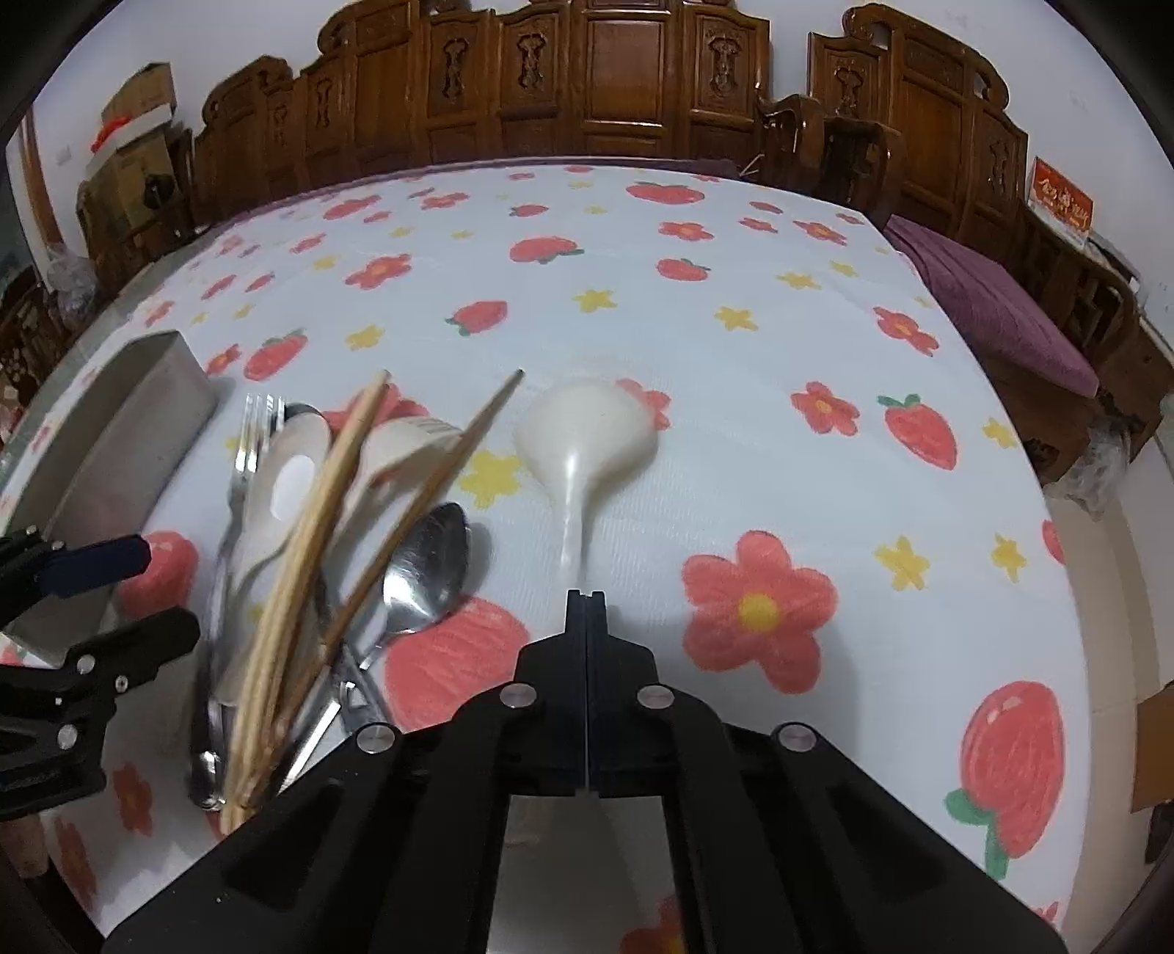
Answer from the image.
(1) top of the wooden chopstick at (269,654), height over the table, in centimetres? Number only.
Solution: 2.0
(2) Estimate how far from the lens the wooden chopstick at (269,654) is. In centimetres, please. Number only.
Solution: 11.5
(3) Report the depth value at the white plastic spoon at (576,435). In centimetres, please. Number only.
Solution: 16.6
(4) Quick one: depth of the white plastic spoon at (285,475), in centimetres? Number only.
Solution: 16.0
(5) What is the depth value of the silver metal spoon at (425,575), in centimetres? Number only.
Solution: 13.0
